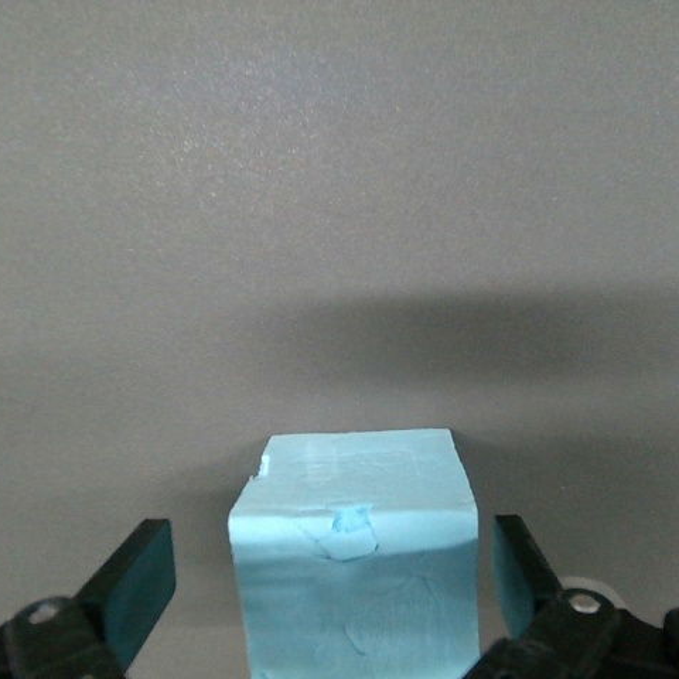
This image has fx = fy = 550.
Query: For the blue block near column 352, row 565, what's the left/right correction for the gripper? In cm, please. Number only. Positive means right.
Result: +0.6
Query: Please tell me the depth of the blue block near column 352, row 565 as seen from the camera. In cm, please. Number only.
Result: 13.2
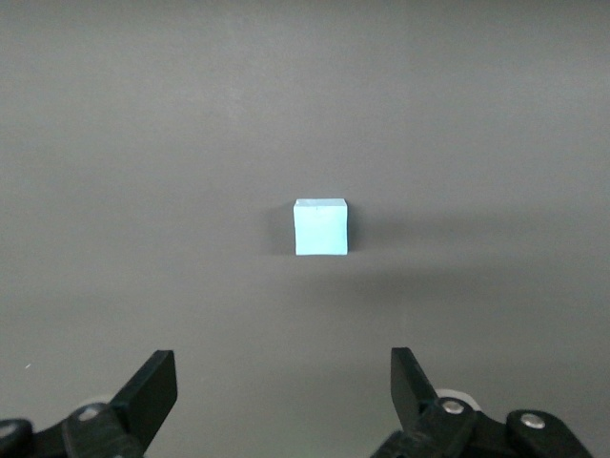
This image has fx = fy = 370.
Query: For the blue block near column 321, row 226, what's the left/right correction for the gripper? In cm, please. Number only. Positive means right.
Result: +2.6
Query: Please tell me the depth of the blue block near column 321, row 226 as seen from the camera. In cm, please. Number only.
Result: 42.8
